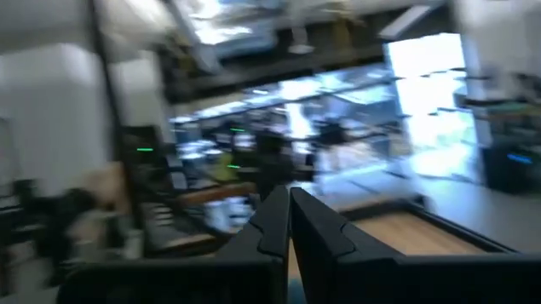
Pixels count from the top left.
I want to know how far pixel (233, 100) is from pixel (449, 141). Report lengths in m. Round it. Just the number. Answer: 3.0
If I drew a straight line from pixel (349, 80) to pixel (422, 117), how long would it be in m? Round it. Just the number. Answer: 1.1
Could you check which is nearer to the camera, pixel (367, 111) or pixel (22, 104)? Answer: pixel (22, 104)
